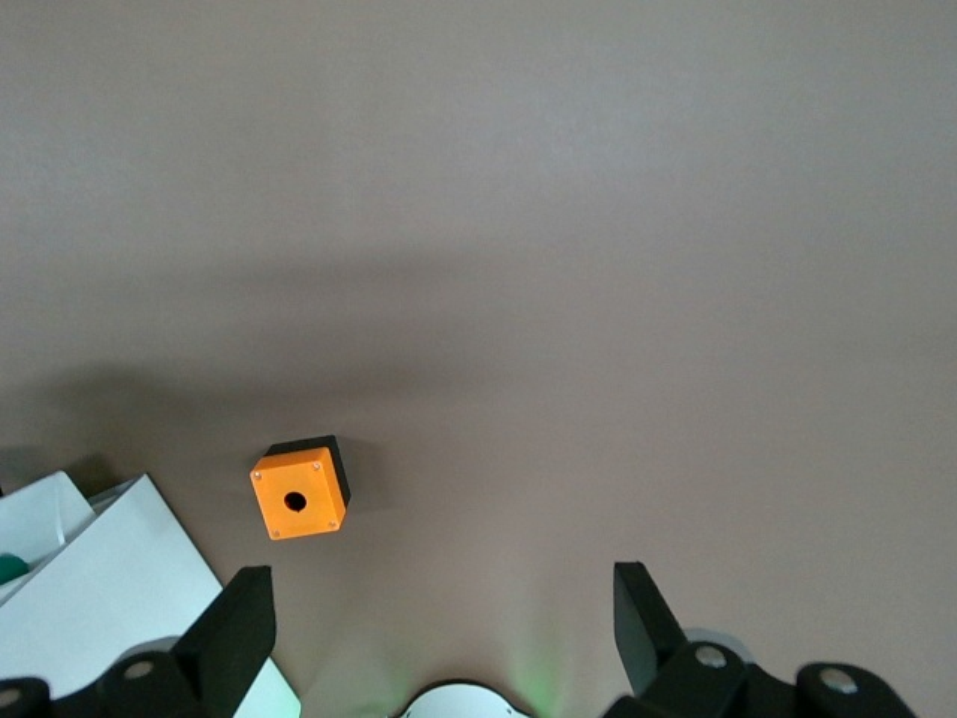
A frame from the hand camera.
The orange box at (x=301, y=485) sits 0.435 m from the gripper's fingertips.
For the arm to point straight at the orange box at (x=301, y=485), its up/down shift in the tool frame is 0.106 m down.
